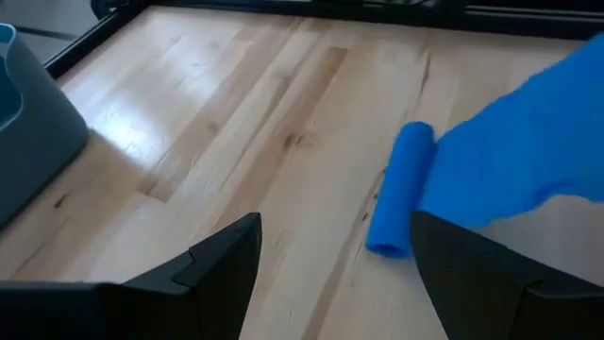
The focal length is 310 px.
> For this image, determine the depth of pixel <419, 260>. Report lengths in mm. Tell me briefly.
97 millimetres, roughly.
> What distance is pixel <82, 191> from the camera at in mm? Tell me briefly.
Maybe 314 millimetres.
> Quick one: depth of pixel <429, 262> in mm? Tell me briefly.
90 millimetres from the camera.
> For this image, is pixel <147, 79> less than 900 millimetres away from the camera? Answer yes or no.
Yes.
